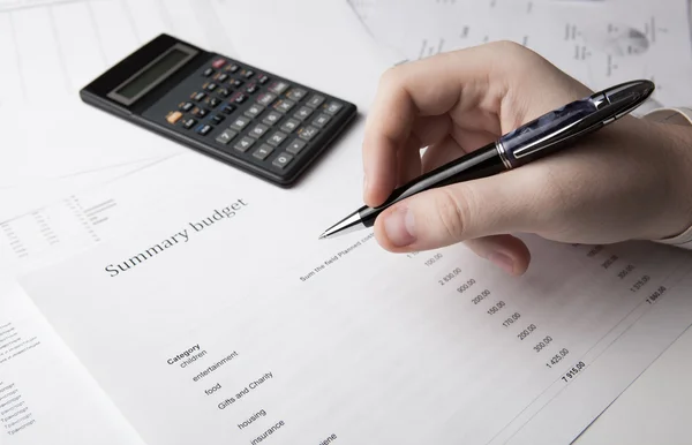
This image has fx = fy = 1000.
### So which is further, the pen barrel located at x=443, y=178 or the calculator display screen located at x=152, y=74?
The calculator display screen

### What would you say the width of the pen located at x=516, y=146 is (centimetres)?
1.2 cm

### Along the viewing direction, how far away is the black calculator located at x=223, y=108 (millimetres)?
464 mm

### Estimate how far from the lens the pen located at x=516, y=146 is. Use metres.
0.359 m

